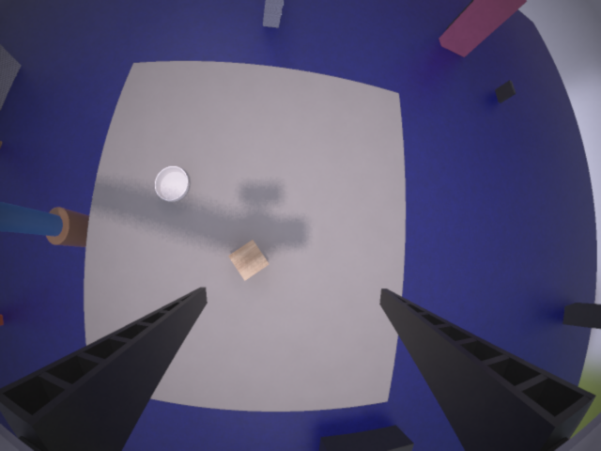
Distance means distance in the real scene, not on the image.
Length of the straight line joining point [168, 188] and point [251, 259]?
roughly 240 mm

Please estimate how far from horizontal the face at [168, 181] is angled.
roughly 1°

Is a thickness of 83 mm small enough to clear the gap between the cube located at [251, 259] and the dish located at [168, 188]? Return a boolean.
true

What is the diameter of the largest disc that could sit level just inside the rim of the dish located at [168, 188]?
roughly 70 mm

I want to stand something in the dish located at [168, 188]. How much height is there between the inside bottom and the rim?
roughly 24 mm

